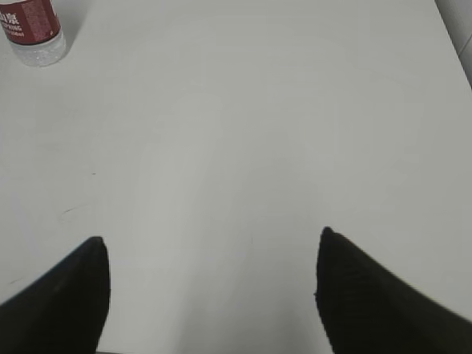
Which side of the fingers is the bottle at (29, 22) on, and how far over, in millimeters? 191 millimeters left
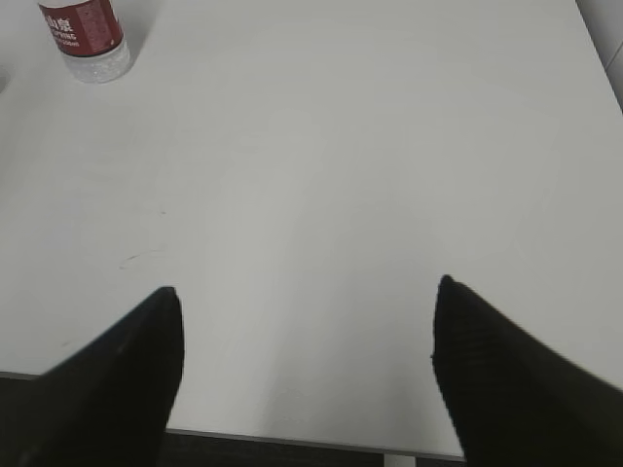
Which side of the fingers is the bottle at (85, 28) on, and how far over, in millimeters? 191 millimeters left
